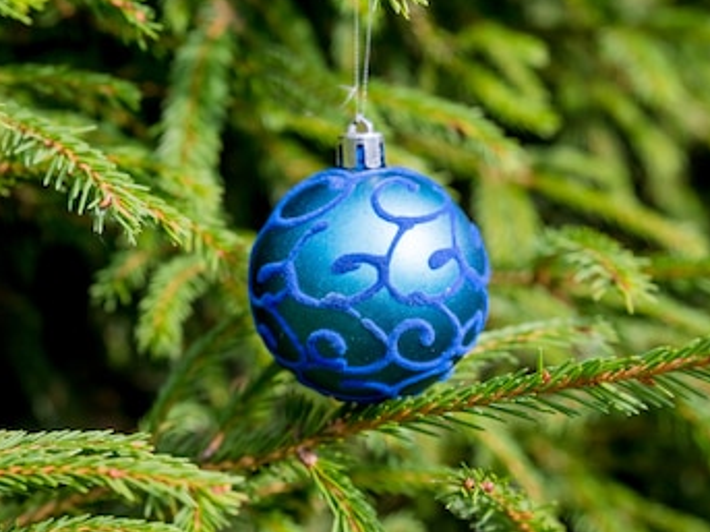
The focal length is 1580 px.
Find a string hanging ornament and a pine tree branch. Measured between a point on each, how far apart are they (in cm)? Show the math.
String hanging ornament: at (369, 270), depth ≈ 41.9 cm
Pine tree branch: at (553, 392), depth ≈ 42.5 cm
Gap in the image plane ≈ 6.0 cm
Depth gap = 42.5 - 41.9 = 0.6 cm
Total distance = √(gap in the image plane² + depth gap²) = √(6.0² + 0.6²) = 6.0 cm
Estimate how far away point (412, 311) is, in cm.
41.9
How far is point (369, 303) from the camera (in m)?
0.42
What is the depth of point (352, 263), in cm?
42.0
